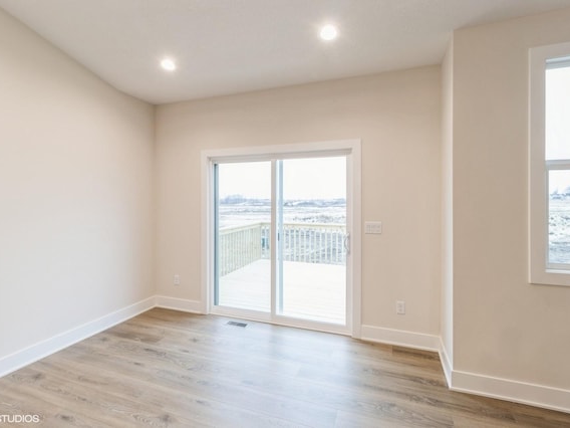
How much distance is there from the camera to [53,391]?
2150 millimetres

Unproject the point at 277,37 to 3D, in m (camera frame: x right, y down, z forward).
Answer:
(-0.07, -1.49, 2.47)

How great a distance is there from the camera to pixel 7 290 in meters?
2.39

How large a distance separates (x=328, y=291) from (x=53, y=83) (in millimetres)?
3548

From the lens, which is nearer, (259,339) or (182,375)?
(182,375)

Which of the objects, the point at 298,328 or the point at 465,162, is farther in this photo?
the point at 298,328

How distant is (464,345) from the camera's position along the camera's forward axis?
226 centimetres

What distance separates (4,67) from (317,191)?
3.02 meters

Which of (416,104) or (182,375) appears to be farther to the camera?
(416,104)

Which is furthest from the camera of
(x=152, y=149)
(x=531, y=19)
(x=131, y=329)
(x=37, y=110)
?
(x=152, y=149)

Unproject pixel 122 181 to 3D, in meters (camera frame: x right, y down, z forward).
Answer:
(-1.97, -0.40, 3.50)

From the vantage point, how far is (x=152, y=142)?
3.91 metres

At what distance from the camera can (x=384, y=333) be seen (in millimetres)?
2991

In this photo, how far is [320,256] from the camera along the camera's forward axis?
11.1 feet

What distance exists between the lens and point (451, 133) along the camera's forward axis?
92.1 inches

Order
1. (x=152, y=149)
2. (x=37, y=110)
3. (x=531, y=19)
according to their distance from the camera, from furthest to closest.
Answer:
1. (x=152, y=149)
2. (x=37, y=110)
3. (x=531, y=19)

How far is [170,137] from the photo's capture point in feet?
12.7

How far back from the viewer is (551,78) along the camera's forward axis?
2119 millimetres

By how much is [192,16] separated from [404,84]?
2021 mm

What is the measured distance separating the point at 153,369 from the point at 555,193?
11.1ft

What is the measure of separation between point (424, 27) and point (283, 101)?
1.52 metres

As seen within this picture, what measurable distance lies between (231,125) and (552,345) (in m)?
3.51

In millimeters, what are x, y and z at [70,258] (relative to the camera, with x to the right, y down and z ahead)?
(-2188, 456, 2921)
